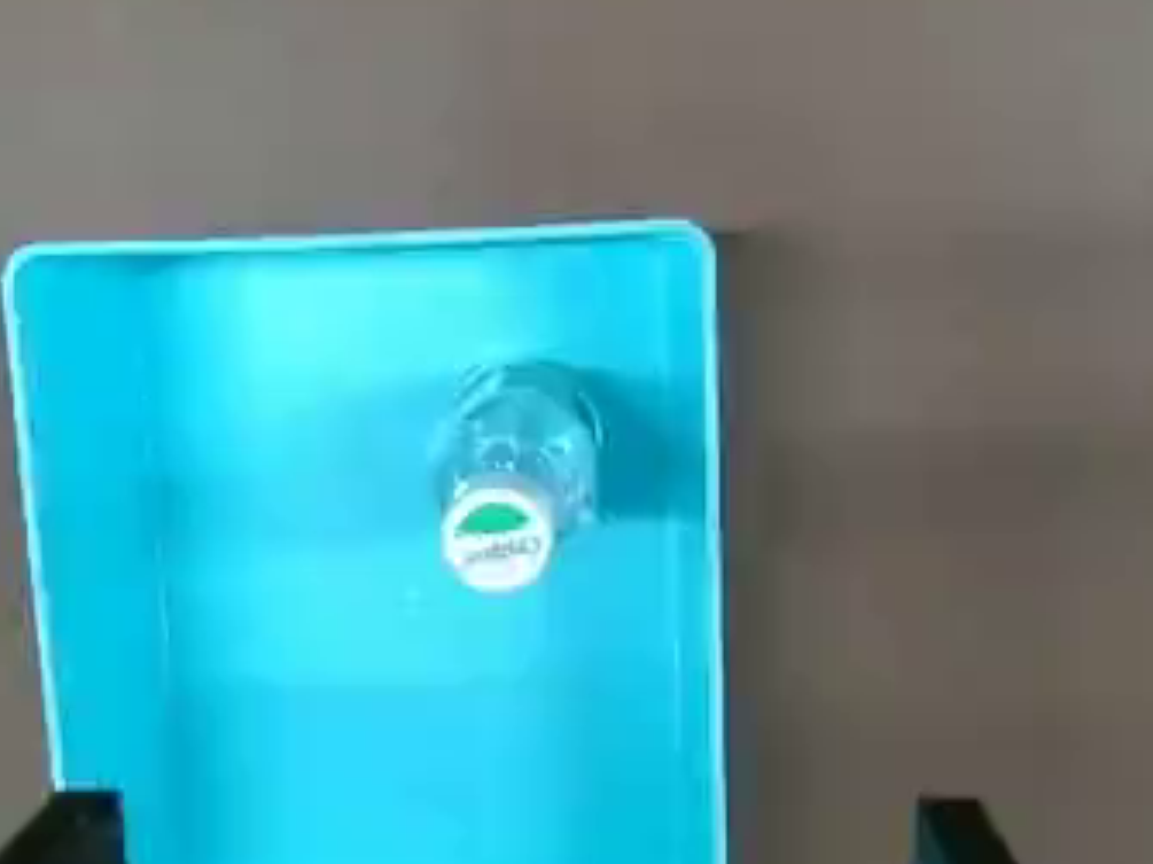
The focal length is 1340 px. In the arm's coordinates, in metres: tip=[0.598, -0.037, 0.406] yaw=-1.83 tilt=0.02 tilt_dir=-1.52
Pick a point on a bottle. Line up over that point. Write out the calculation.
Bottle: pixel (517, 449)
Where the gripper would land: (571, 396)
Gap right in the image ~ -0.017 m
Gap up in the image ~ -0.007 m
Image right, in the arm's axes = (cos(yaw), sin(yaw)) = (cos(-1.83), sin(-1.83)) = (-0.256, -0.967)
Image up, in the arm's axes = (-sin(yaw), cos(yaw)) = (0.967, -0.256)
Move = gap right * image right + gap up * image up = -0.017 * (-0.256, -0.967) + (-0.007) * (0.967, -0.256) = (-0.002, 0.018) m
Goal = tip + move = (0.598, -0.037) + (-0.002, 0.018) = (0.596, -0.019) m
Distance to move = sqrt((-0.002)**2 + 0.018**2) = 0.018 m
Lined up already (within 0.02 m)? 0.018 < 0.02, so yes
